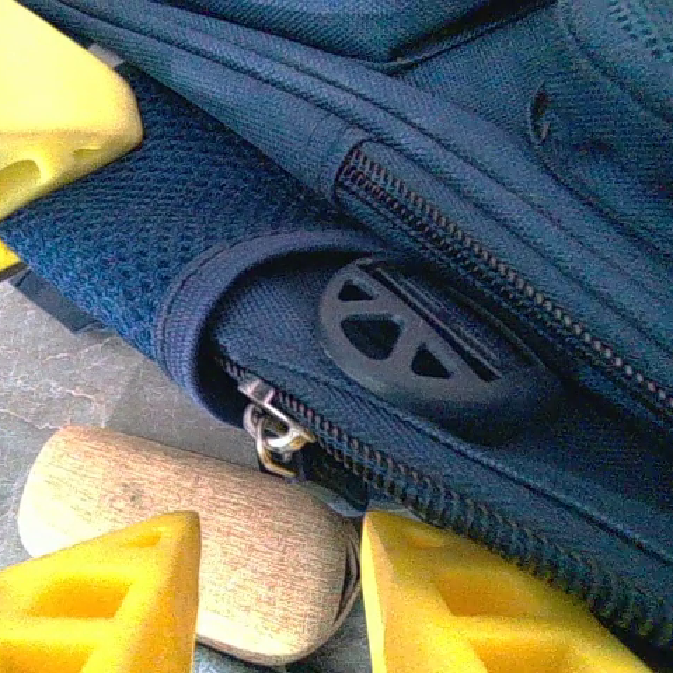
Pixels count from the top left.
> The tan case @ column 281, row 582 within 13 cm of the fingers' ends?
yep
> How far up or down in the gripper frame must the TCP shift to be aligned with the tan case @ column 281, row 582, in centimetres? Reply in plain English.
In gripper coordinates, the vertical correction needed to align with the tan case @ column 281, row 582 is 7.6 cm down.
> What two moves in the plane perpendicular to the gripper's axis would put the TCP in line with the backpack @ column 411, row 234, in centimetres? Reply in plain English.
Aligning the claw with the backpack @ column 411, row 234 in the end effector's frame takes 1.9 cm to the right and 5.0 cm up.
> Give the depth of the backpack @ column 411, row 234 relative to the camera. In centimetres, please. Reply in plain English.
The backpack @ column 411, row 234 appears at a camera distance of 8.1 cm.
